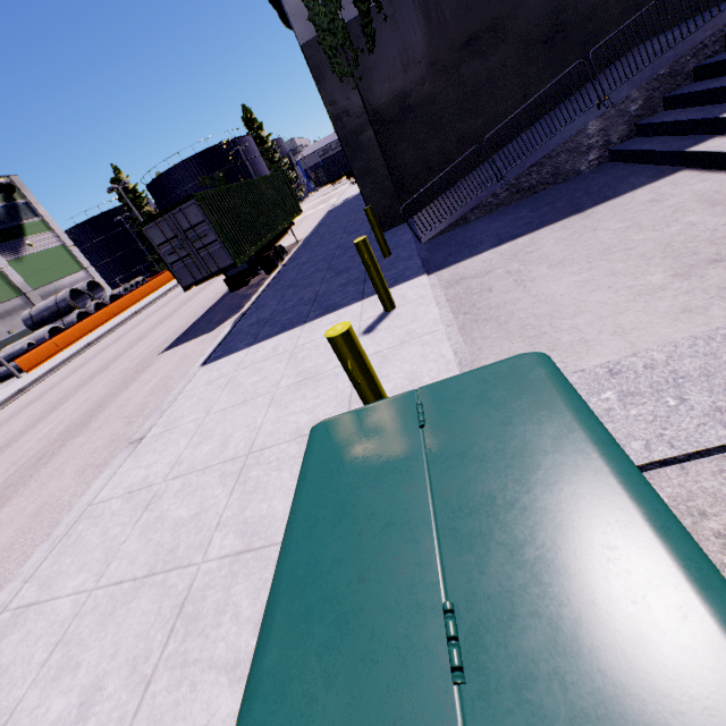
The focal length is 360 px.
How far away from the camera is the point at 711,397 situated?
237 centimetres

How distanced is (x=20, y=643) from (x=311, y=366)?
12.9 feet

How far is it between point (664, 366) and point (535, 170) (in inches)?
253

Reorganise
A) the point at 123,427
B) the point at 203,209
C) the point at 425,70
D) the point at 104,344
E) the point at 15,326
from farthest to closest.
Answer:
1. the point at 15,326
2. the point at 104,344
3. the point at 203,209
4. the point at 425,70
5. the point at 123,427

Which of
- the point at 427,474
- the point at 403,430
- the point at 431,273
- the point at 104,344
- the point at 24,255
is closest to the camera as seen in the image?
the point at 427,474

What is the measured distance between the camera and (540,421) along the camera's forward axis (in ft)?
4.51

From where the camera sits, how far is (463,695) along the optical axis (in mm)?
832

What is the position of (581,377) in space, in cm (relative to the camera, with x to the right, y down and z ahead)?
(179, 12, 298)

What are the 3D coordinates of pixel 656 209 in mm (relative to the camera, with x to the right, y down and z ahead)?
(3900, -2044, 4828)

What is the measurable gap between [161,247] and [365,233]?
22.1 ft

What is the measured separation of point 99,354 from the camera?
18172 millimetres

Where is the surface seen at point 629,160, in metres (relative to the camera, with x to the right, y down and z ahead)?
(4.97, -3.78, 6.78)

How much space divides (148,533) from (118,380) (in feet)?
31.2

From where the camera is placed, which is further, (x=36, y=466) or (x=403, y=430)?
(x=36, y=466)

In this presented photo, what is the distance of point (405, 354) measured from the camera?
444 centimetres

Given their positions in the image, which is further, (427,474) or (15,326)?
(15,326)

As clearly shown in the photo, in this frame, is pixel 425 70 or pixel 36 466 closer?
pixel 36 466

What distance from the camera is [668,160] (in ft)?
19.1

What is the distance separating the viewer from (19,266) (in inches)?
1330

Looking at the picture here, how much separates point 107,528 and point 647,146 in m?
9.96

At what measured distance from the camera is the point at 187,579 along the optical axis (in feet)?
9.71

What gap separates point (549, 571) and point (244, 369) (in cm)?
613

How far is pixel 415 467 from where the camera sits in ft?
4.76
